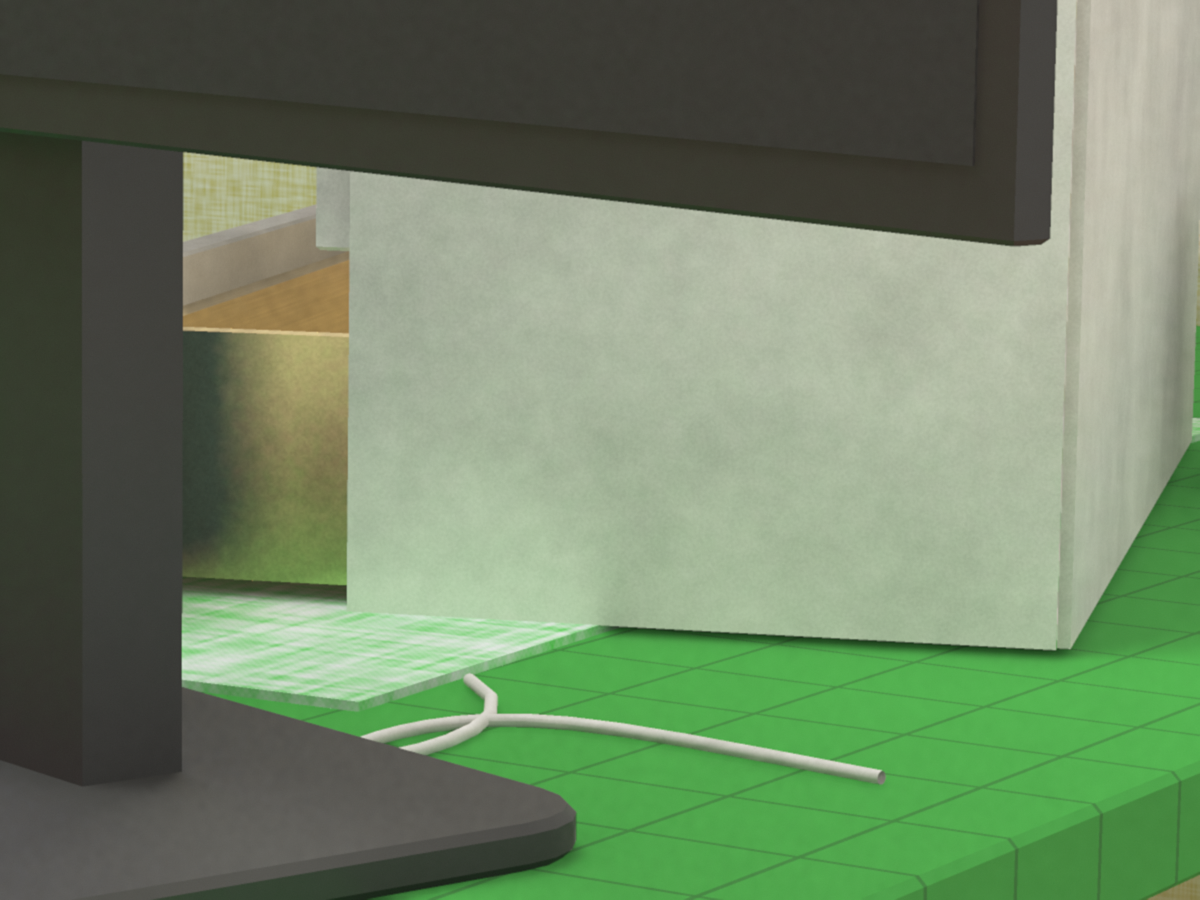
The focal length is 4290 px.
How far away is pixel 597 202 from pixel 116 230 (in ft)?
0.84

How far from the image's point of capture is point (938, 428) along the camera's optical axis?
111.0 cm

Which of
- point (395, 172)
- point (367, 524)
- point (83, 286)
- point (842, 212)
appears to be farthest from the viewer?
point (367, 524)

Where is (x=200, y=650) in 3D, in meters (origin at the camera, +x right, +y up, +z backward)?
(-0.102, -0.051, -1.091)

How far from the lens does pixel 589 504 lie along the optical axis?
1132 millimetres

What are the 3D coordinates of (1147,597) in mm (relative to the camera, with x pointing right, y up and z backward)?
(154, -41, -1206)

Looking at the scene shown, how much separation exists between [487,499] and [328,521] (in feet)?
0.16

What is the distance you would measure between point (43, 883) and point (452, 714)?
8.91 inches

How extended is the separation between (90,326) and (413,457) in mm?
263

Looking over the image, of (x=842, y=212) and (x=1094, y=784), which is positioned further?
(x=1094, y=784)

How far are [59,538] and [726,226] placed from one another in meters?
0.27

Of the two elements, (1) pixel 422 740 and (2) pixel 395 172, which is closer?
(2) pixel 395 172

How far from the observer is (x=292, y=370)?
115.5 cm

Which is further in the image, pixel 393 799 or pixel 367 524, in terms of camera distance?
pixel 367 524

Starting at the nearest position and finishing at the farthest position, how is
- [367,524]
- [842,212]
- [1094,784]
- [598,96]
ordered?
1. [842,212]
2. [598,96]
3. [1094,784]
4. [367,524]

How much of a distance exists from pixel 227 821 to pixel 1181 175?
2.062 ft

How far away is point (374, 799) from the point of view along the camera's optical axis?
890mm

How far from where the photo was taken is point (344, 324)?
1361mm

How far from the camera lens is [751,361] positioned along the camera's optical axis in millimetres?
1118

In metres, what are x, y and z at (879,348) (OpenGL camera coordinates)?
(0.072, 0.026, -1.110)

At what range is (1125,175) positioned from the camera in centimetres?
120.9

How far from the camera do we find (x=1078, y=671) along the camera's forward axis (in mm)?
1095

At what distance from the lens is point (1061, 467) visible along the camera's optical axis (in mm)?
1104
